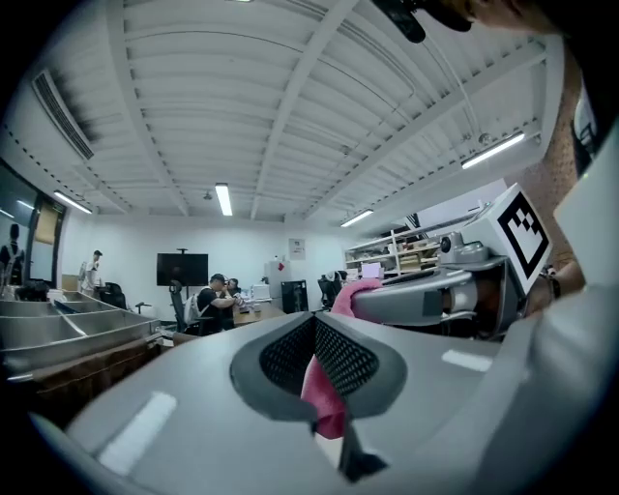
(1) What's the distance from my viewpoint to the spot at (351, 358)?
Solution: 6.5 cm.
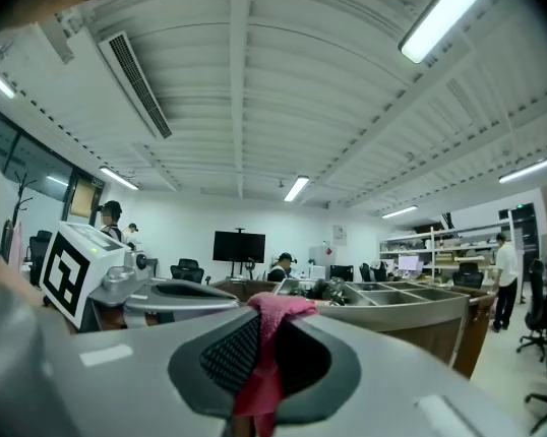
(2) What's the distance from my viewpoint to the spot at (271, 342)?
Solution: 8.4 cm.
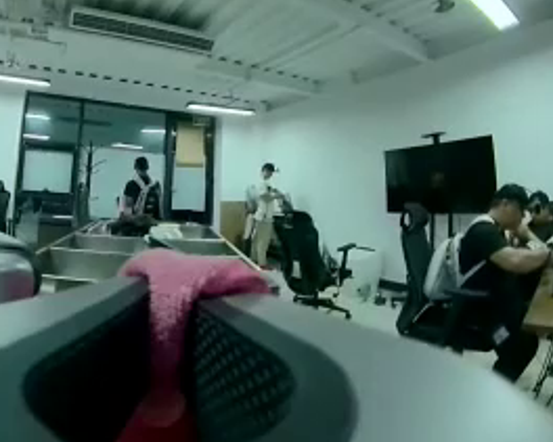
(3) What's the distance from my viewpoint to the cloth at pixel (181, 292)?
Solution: 10.0 cm.
